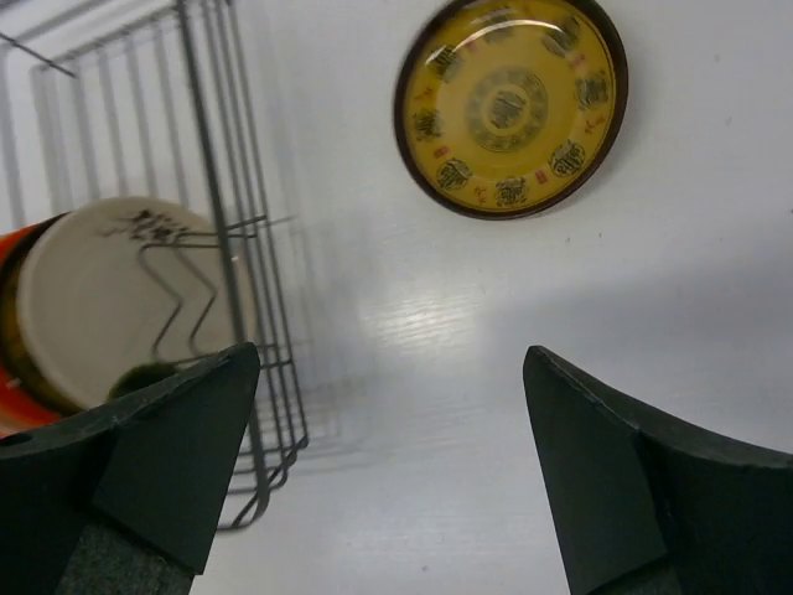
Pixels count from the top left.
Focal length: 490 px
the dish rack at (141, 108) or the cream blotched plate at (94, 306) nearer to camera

The cream blotched plate.

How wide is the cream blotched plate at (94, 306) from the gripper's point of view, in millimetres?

130 millimetres.

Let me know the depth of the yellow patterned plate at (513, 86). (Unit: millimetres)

322 millimetres.

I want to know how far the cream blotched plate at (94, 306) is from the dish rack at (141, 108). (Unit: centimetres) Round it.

22 centimetres.

